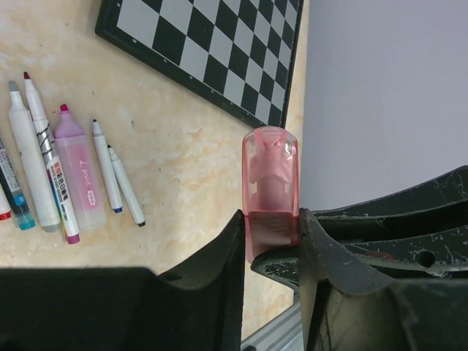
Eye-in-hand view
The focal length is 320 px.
Q: How far away is the chessboard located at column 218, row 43 from the hand's fingertips? No need to be exact.
A: 11 inches.
Q: How far is the white pen located at column 119, row 171 laterally from where the fingertips are? No need to be exact.
A: 6 inches left.
Q: How far are the gripper fingertips from the pink highlighter pen located at column 72, row 139? No need to be exact.
A: 8 inches.
Q: Forward distance along the tool axis, fingertips to the white pen located at column 119, row 171? No need to be exact.
A: 4 inches.
